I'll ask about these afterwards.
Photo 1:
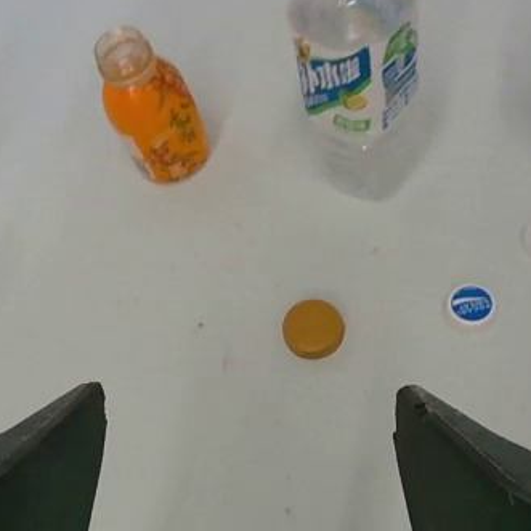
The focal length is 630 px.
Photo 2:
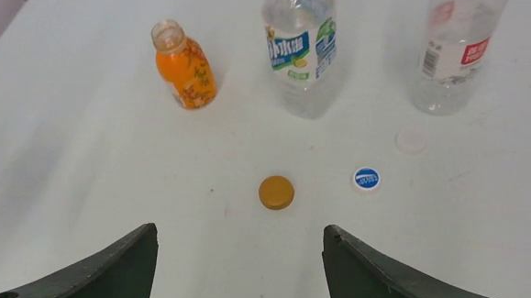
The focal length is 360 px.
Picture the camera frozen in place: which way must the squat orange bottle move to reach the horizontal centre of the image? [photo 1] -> right
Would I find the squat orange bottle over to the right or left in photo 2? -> left
